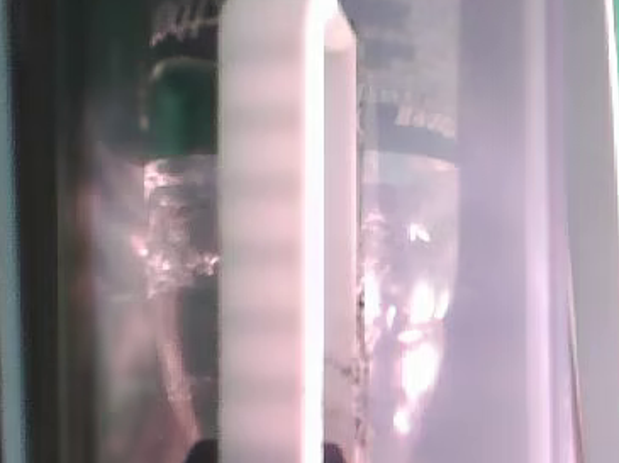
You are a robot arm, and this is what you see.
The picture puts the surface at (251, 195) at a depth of 92 millimetres.
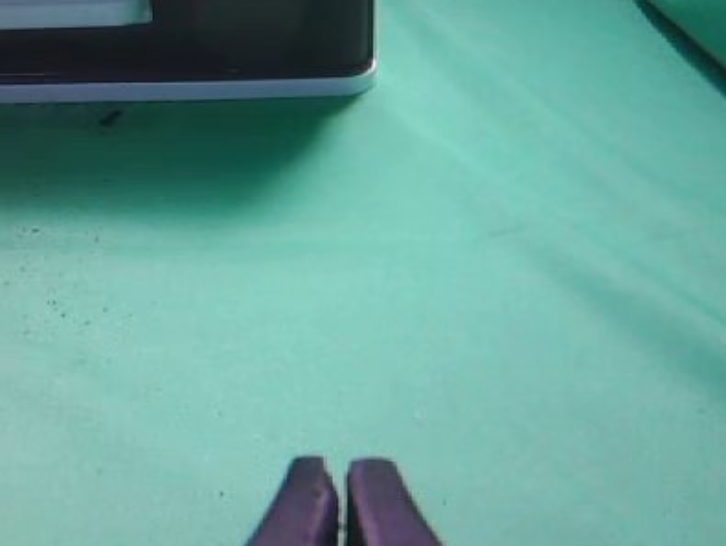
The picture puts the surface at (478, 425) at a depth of 289 millimetres.
